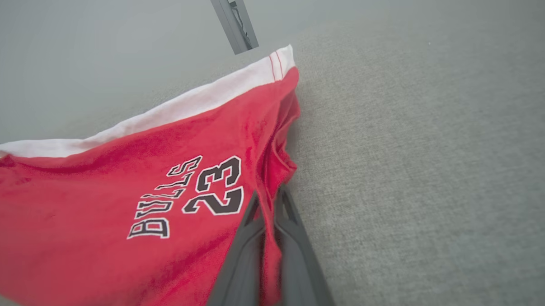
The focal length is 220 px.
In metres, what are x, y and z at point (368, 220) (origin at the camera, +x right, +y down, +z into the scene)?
(0.042, 0.029, 0.096)

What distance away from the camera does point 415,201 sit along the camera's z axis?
3.74 inches

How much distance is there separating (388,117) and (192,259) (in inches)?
5.09

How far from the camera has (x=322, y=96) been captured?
16.9 centimetres

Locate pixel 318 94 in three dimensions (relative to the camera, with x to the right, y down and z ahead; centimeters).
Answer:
(3.5, -4.4, 17.2)

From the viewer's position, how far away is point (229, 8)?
543mm

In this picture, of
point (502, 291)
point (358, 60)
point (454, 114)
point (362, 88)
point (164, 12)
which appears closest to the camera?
point (502, 291)

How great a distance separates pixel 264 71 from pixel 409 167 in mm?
107

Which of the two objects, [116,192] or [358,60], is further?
[358,60]

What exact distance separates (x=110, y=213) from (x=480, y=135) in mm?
201

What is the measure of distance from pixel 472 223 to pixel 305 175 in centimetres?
7.2

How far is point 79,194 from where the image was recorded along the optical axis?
0.468 feet

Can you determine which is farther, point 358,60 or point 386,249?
point 358,60

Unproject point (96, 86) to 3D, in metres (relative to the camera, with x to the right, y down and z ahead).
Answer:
(-0.515, -0.196, 0.647)

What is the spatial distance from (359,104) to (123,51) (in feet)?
2.192

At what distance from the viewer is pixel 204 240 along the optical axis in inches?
3.58

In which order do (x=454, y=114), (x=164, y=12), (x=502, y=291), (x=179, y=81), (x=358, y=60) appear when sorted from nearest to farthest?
(x=502, y=291) → (x=454, y=114) → (x=358, y=60) → (x=179, y=81) → (x=164, y=12)

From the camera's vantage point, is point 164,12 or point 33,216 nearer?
point 33,216

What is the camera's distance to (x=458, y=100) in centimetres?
12.8

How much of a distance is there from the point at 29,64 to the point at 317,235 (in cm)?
90.3

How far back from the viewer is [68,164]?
164 mm

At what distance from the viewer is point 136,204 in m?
0.123

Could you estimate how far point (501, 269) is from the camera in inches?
2.78
